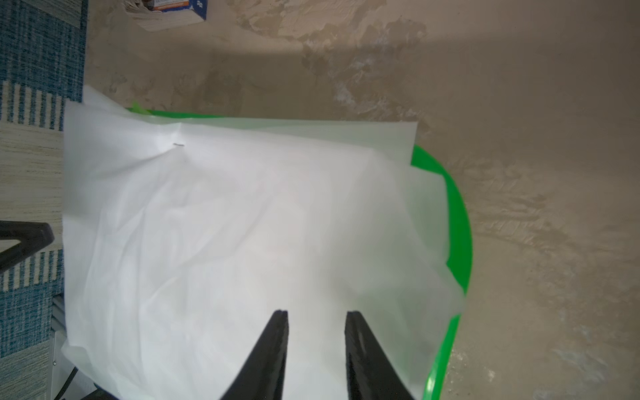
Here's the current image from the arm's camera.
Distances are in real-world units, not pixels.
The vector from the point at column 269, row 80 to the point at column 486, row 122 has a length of 23.2 cm.
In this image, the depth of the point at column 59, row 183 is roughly 50.2 cm.
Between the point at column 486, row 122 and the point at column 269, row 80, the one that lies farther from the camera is the point at column 269, row 80.
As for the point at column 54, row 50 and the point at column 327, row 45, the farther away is the point at column 54, row 50.
